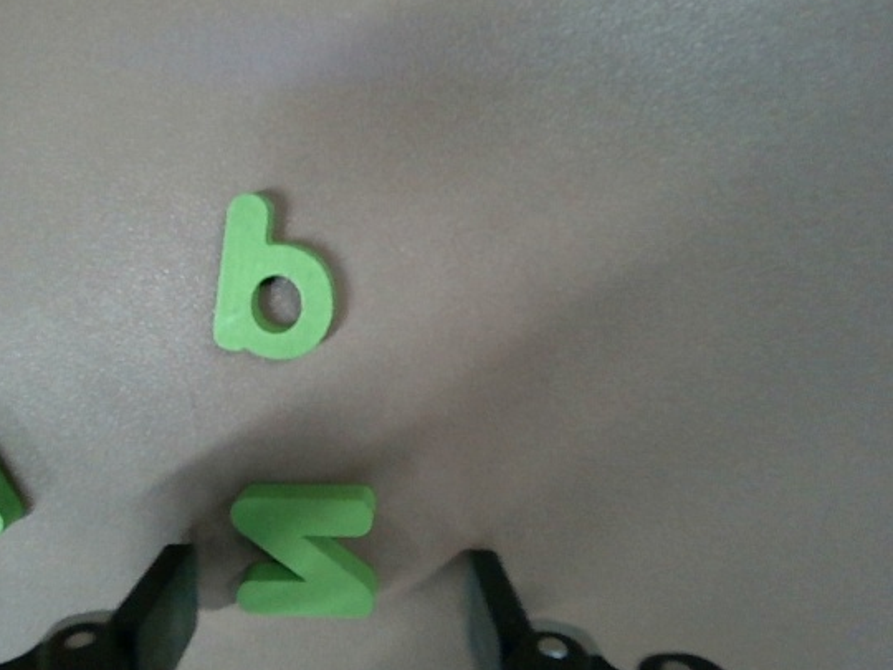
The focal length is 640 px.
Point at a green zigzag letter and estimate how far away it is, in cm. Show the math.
Pixel: (315, 579)
Edge pixels: (304, 485), (304, 616)
Size in the image = 616 - 485 = 131 px
Real size ≈ 3.1 cm
Depth = focal length × real size / size in the image = 640 × 3.1 / 131 = 15.1 cm
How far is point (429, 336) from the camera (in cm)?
13.9
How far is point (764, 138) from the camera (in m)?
0.126
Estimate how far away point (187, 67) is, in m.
0.130
